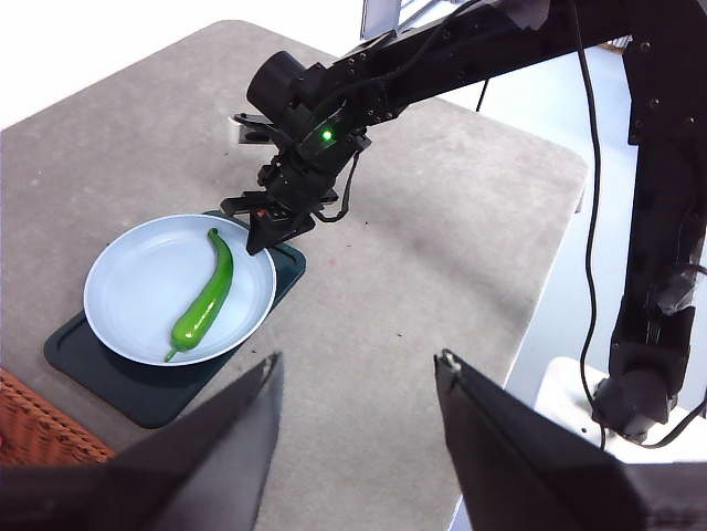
the plate, width
Tell me briefly.
It's about 20.3 centimeters across.
Quick one: depth of the plate? Tell me briefly.
59.7 centimeters from the camera.
What distance separates the brown wicker basket at (38, 434) from the camera? Tell me briefly.
The brown wicker basket at (38, 434) sits about 41.9 centimeters away.
Could you estimate how far the dark green tray is from the camera? Tell me briefly.
Depth: 50.2 centimeters.
